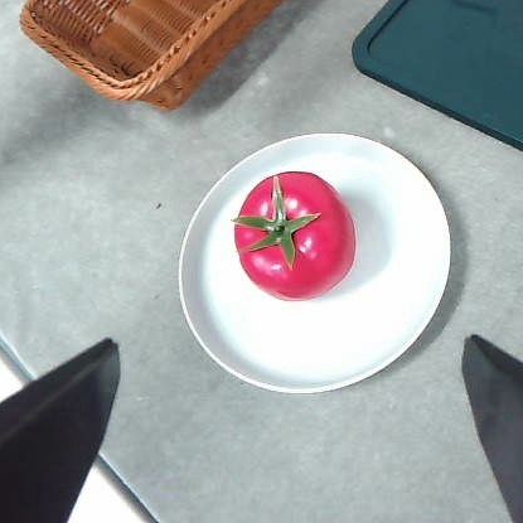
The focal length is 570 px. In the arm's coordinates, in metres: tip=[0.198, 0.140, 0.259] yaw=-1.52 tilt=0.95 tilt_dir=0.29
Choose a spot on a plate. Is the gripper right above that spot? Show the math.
Plate: at (396, 296)
Going straight down, the gripper lands at: (418, 483)
Offset right in the image: about -0.002 m
Offset up in the image: about 0.107 m
Image right, in the arm's axes = (cos(yaw), sin(yaw)) = (cos(-1.52), sin(-1.52)) = (0.051, -0.999)
Image up, in the arm's axes = (-sin(yaw), cos(yaw)) = (0.999, 0.051)
Move = offset right * image right + offset up * image up = -0.002 * (0.051, -0.999) + 0.107 * (0.999, 0.051) = (0.107, 0.007) m
Target = tip + move = (0.198, 0.140) + (0.107, 0.007) = (0.305, 0.147) m
Distance to move = sqrt(0.107^2 + 0.007^2) = 0.107 m
Lined up (within 0.02 m)? 0.107 >= 0.02, so no
